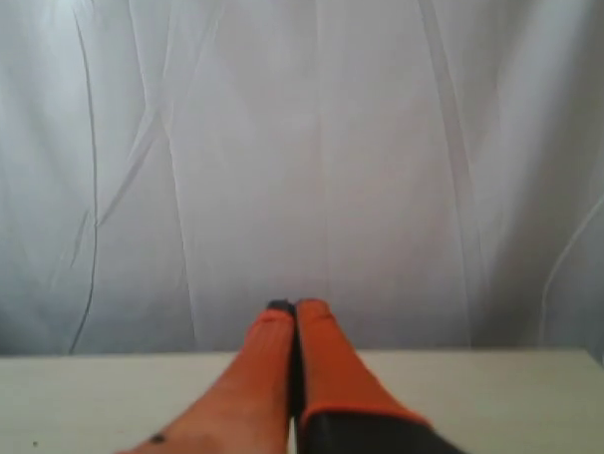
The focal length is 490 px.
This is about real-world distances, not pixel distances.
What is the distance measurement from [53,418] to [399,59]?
0.66m

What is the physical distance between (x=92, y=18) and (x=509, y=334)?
821mm

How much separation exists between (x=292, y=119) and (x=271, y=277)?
0.27 metres

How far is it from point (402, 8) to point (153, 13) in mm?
355

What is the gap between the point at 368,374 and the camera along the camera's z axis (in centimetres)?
8.4

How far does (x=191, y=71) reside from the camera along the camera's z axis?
0.73 meters

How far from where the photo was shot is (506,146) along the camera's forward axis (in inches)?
28.89

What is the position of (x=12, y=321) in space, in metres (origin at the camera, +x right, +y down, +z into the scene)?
(-0.537, 0.175, 0.925)

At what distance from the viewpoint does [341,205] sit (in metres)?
0.79

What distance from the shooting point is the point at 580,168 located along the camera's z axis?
29.07 inches

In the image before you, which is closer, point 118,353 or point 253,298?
point 253,298

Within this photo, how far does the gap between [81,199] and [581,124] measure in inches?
30.94

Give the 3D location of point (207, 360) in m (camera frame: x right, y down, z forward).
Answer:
(-0.141, 0.200, 0.749)

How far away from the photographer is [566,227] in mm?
771

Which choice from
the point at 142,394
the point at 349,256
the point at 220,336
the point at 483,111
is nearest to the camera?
the point at 142,394

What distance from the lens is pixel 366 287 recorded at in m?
0.83

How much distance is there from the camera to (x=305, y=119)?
29.12 inches

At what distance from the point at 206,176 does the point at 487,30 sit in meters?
0.47

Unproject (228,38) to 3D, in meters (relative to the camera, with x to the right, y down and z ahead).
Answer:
(-0.107, -0.275, 0.706)

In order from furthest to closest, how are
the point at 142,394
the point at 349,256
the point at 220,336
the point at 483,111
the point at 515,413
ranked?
the point at 220,336 > the point at 349,256 > the point at 483,111 > the point at 142,394 > the point at 515,413

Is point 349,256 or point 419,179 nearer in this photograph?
point 419,179

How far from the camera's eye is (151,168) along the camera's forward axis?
787 mm
